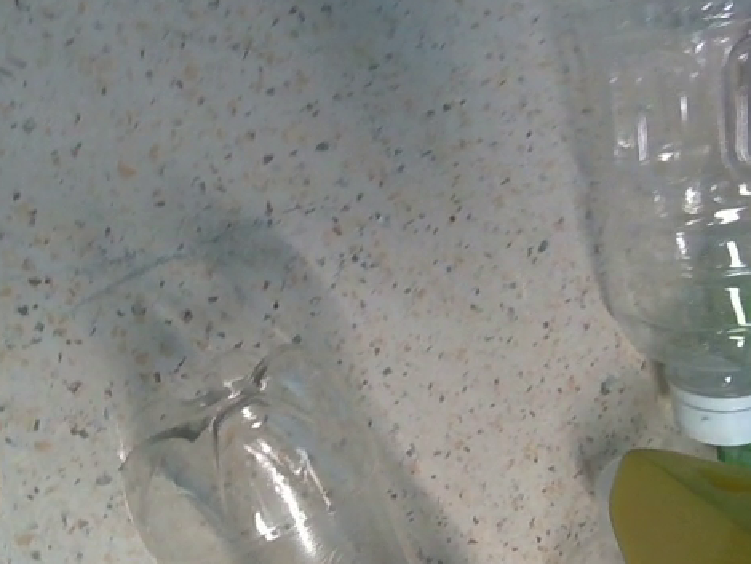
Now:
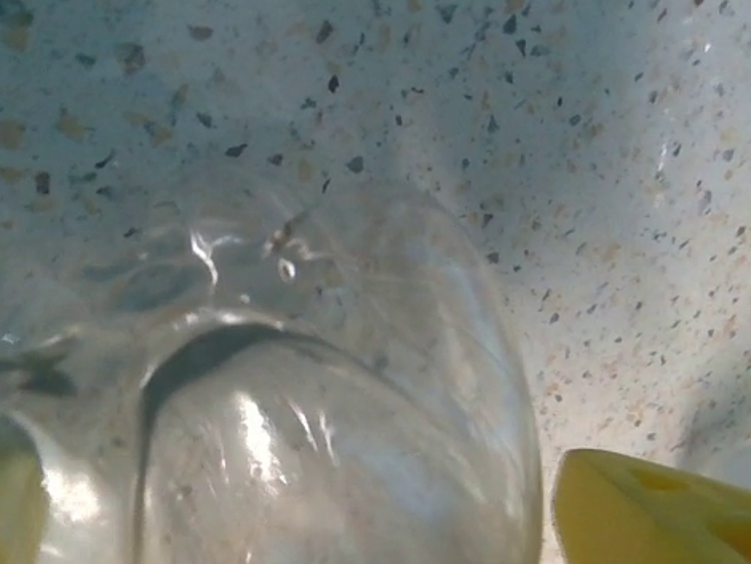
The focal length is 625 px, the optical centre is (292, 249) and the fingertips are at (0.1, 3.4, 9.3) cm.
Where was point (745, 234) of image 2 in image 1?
[550, 325]
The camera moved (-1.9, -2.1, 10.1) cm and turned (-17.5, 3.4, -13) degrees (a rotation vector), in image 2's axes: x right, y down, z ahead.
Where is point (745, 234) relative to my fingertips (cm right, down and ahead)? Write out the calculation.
In image 1: (550, 325)
Lens distortion: small
Corrected for the turn = (550, 325) rotated by (17.5, -3.4, 13) degrees = (505, 186)
Disparity in x = 505 - 745 = -240 px
Pixels from centre = 505 - 292 = 213 px
Depth = (focal length * move right - pixels from centre * move ahead) / disparity = (625 * (-1.9) - 213 * 10.1) / (-240) = (-1187.5 - 2151.3) / (-240) = -3338.8 / (-240) = 13.9 cm
Right of the camera = (x - centre x) * depth / focal length = (745 - 292) * 13.9 / 625 = 10.1 cm
Down from the camera = (y - centre y) * depth / focal length = (234 - 249) * 13.9 / 625 = -0.3 cm
From the fingertips = (right, down, depth) - fingertips = (10.1, -0.3, 13.9) - (0.1, 3.4, 9.3) = (10.0, -3.7, 4.6) cm
Between the fingers? no
